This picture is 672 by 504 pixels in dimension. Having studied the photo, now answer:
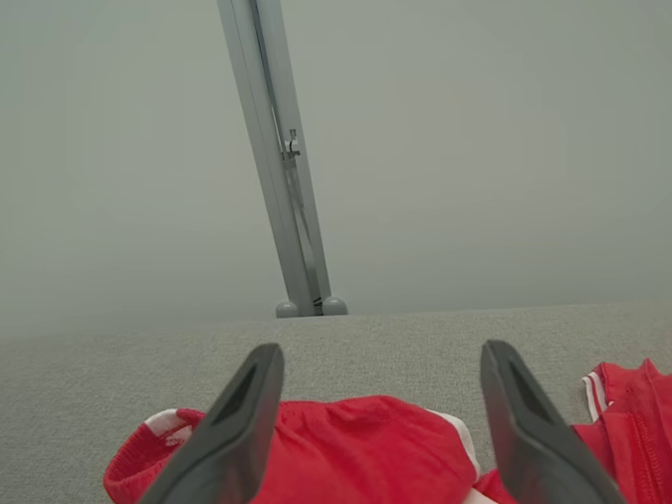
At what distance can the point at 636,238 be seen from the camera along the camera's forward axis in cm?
66.3

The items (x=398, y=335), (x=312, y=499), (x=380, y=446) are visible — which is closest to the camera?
(x=312, y=499)

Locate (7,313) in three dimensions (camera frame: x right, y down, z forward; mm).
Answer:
(-612, 116, 953)

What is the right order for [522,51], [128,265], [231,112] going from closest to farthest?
[522,51]
[231,112]
[128,265]

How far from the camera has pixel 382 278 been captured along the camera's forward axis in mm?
778

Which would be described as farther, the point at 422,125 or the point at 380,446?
the point at 422,125

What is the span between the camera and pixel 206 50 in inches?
27.03

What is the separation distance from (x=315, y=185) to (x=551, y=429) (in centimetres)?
68.1

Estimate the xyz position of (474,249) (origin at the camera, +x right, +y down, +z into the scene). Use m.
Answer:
(0.204, -0.005, 0.723)

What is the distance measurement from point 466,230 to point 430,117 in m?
0.166

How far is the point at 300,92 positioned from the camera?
69.3cm

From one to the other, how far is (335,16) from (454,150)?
22.2cm

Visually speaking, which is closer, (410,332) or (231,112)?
(410,332)

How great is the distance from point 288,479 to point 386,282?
59.5 centimetres

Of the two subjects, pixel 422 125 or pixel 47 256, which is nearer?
pixel 422 125

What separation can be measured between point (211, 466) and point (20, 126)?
870 millimetres

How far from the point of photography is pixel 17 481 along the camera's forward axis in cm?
32.1

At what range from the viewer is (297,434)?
0.713ft

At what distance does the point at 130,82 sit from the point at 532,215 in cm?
58.1

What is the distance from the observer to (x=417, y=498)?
0.212 meters

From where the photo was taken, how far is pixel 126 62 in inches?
28.16

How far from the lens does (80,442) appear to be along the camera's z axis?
34.8cm

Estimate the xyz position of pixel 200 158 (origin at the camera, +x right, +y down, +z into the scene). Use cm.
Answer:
(-19.4, -13.2, 74.8)
